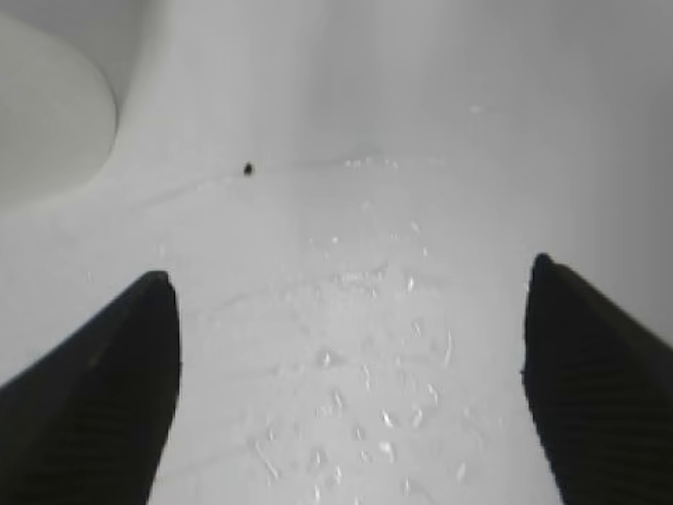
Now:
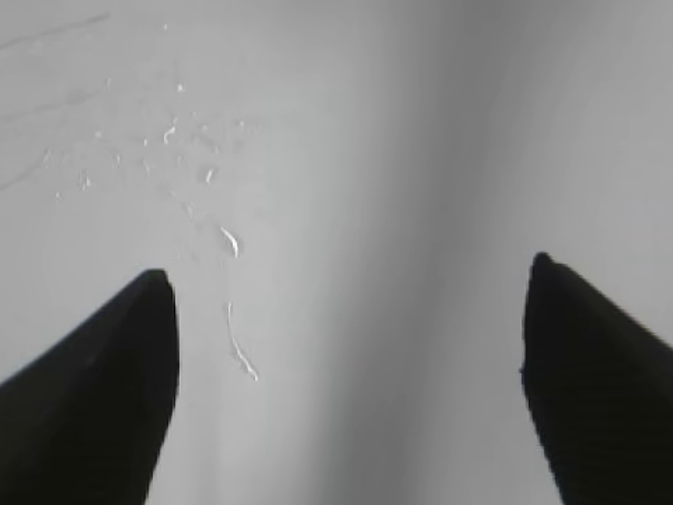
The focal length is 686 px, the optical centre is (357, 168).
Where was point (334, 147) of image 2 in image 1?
hidden
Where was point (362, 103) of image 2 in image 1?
out of view
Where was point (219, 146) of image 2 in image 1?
[503, 422]
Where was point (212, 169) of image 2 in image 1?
[490, 450]
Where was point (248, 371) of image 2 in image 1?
out of view
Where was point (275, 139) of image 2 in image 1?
hidden
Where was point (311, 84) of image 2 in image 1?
hidden
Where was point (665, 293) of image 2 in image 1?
out of view
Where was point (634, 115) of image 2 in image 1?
out of view
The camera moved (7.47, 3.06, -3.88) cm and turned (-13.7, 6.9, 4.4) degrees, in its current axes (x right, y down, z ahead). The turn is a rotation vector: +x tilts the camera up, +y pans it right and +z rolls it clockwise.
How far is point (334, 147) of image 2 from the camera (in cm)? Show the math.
Match in image 1: hidden, so can't triangulate
Depth: about 26.5 cm
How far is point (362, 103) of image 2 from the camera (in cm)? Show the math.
Match in image 1: out of view, so can't triangulate
Depth: about 26.0 cm
